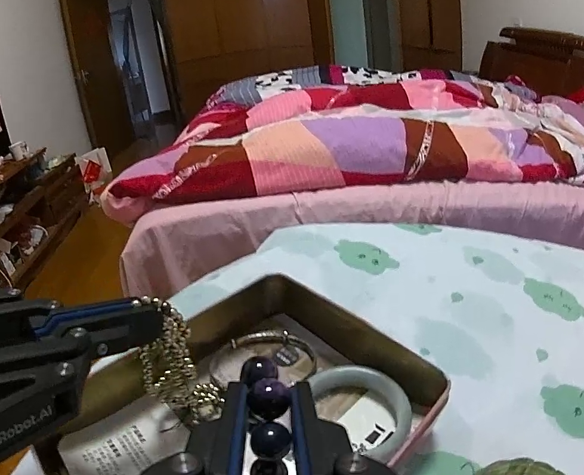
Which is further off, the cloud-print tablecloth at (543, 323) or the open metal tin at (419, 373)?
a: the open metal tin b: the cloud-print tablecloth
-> b: the cloud-print tablecloth
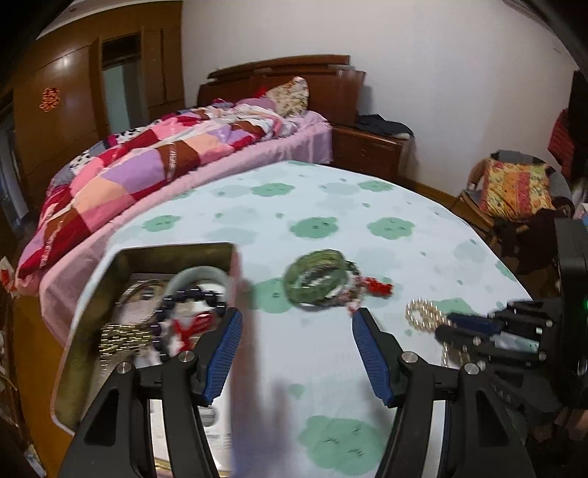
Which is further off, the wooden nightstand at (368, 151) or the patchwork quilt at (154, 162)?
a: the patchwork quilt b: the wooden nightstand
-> b: the wooden nightstand
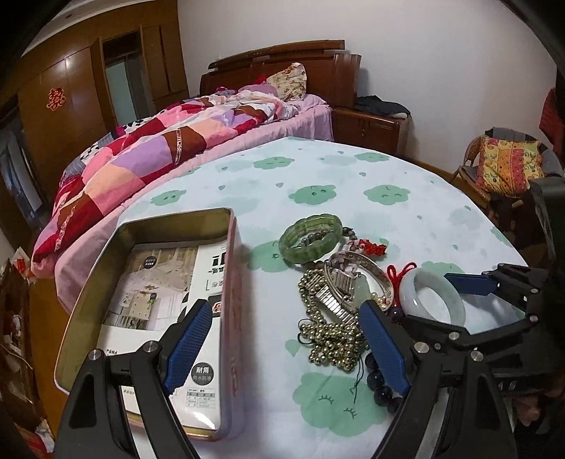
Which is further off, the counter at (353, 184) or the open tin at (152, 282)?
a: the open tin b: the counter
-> b: the counter
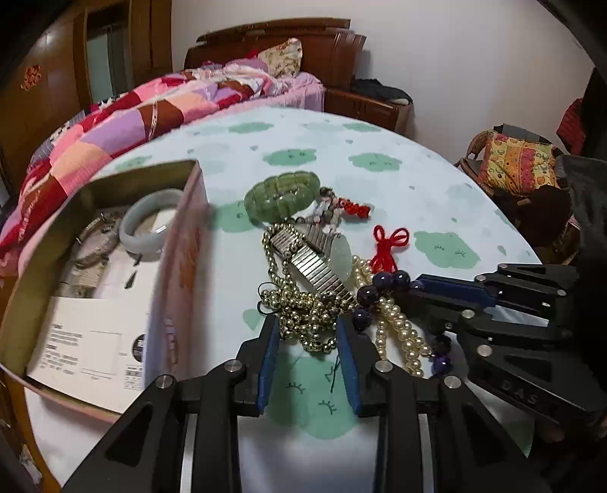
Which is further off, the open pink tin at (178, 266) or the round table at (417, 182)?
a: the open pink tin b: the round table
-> b: the round table
